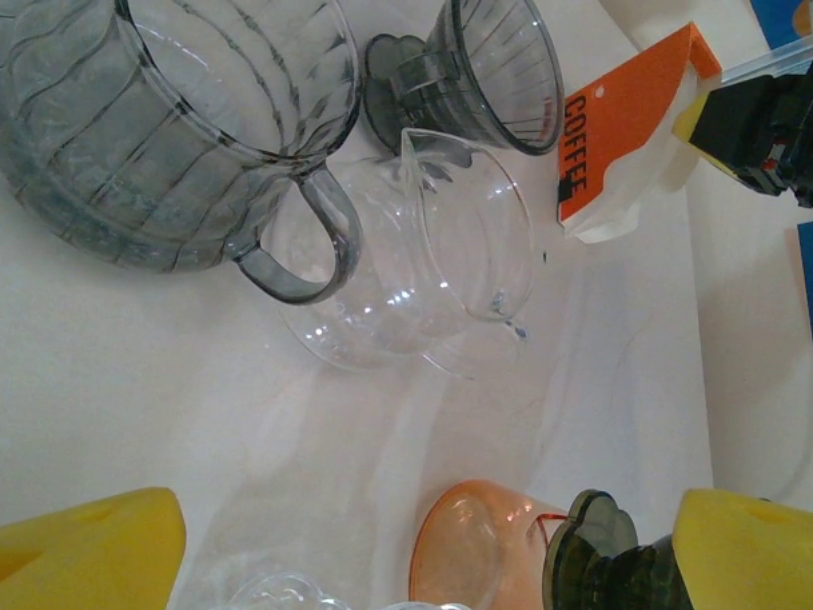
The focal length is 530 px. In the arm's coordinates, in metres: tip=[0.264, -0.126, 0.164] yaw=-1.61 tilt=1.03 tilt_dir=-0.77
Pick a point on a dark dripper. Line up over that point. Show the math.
Dark dripper: at (494, 67)
Where the gripper would land: (127, 482)
Error right in the picture ≈ 0.161 m
Error up in the picture ≈ 0.239 m
Picture right, in the arm's axes = (cos(yaw), sin(yaw)) = (cos(-1.61), sin(-1.61)) = (-0.039, -0.999)
Picture up, in the arm's axes = (-sin(yaw), cos(yaw)) = (0.999, -0.039)
Move = error right · picture right + error up · picture up = 0.161 · (-0.039, -0.999) + 0.239 · (0.999, -0.039) = (0.232, -0.170) m
New position = tip + move = (0.264, -0.126) + (0.232, -0.170) = (0.496, -0.296) m
Distance to move = √(0.232² + (-0.170)²) = 0.288 m
Lined up before the move (within 0.02 m)? 0.288 ≥ 0.02, so no
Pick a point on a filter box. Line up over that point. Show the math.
Filter box: at (622, 120)
Where the gripper would land: (127, 482)
Error right in the picture ≈ 0.320 m
Error up in the picture ≈ 0.274 m
Picture right, in the arm's axes = (cos(yaw), sin(yaw)) = (cos(-1.61), sin(-1.61)) = (-0.039, -0.999)
Picture up, in the arm's axes = (-sin(yaw), cos(yaw)) = (0.999, -0.039)
Move = error right · picture right + error up · picture up = 0.320 · (-0.039, -0.999) + 0.274 · (0.999, -0.039) = (0.261, -0.330) m
New position = tip + move = (0.264, -0.126) + (0.261, -0.330) = (0.525, -0.456) m
Distance to move = √(0.261² + (-0.330)²) = 0.421 m
Lined up before the move (within 0.02 m)? 0.421 ≥ 0.02, so no
